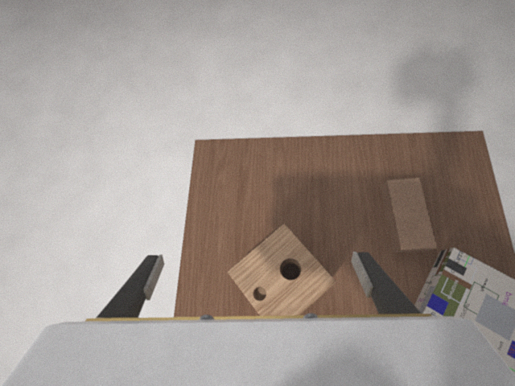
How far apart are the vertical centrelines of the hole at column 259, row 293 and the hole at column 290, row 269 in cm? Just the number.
4.0
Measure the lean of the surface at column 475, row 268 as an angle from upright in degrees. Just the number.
90
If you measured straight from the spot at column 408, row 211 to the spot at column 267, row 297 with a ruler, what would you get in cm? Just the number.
19.3
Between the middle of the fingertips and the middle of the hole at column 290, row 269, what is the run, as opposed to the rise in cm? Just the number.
1.6
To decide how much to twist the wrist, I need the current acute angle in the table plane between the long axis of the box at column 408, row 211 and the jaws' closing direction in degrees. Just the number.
89
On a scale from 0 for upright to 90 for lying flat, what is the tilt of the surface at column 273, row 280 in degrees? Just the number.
90
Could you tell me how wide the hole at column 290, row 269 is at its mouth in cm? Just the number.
2.2
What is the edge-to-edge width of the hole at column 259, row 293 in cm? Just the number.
1.4
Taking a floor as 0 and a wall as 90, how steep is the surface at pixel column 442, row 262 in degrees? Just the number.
89
